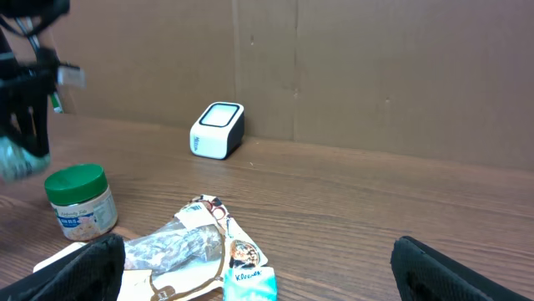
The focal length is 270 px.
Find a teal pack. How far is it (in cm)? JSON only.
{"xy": [249, 283], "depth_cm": 26.6}
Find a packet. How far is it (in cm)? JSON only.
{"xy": [180, 259], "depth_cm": 30.4}
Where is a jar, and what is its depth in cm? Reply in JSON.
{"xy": [77, 187], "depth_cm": 32.6}
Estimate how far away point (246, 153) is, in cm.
59.7
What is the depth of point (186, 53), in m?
0.66
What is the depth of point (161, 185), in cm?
48.6
